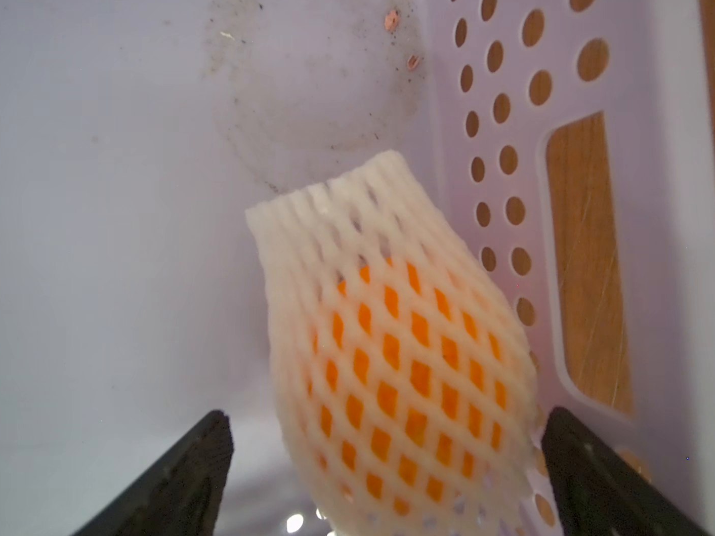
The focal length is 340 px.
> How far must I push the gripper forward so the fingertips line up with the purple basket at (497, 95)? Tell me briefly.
The approach-axis offset between the TCP and the purple basket at (497, 95) is 4.6 centimeters.
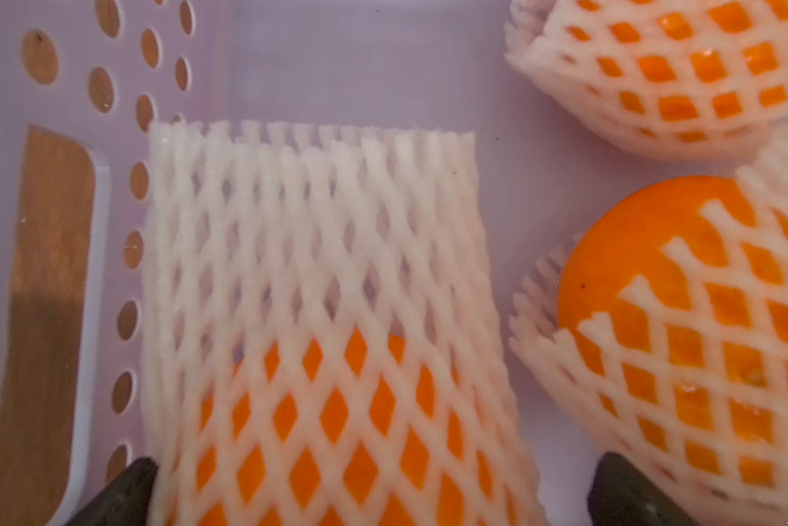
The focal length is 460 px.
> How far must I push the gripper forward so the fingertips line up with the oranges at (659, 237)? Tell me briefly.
The approach-axis offset between the TCP and the oranges at (659, 237) is 2.3 centimeters.
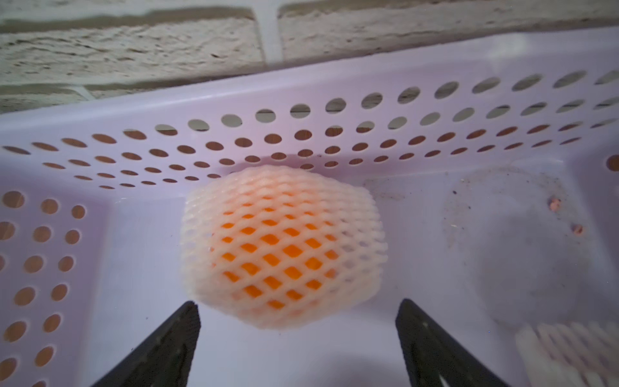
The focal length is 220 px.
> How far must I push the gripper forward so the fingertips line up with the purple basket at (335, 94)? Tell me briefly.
The approach-axis offset between the TCP and the purple basket at (335, 94) is 4.2 centimeters.
